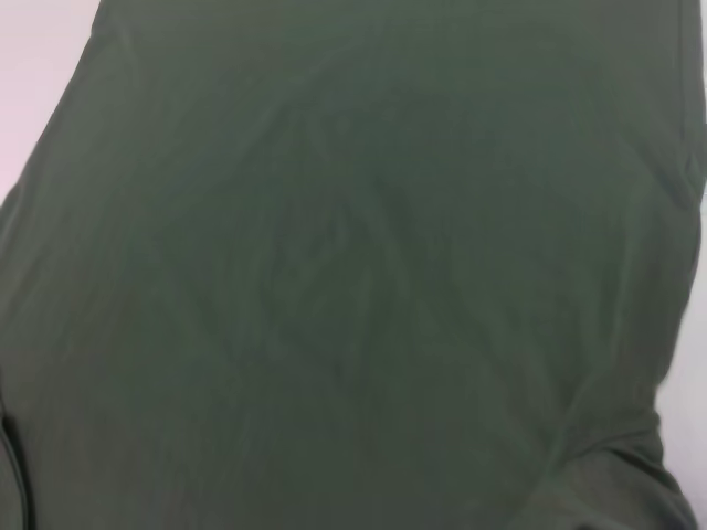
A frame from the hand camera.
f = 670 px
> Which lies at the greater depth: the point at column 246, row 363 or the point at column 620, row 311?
the point at column 246, row 363
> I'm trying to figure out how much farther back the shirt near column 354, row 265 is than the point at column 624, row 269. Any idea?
0.062 meters
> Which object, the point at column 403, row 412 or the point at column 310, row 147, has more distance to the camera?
the point at column 310, row 147
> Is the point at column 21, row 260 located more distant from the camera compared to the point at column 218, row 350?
yep
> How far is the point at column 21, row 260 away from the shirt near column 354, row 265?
0.277 meters
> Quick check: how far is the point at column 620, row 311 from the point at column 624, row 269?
0.025 meters
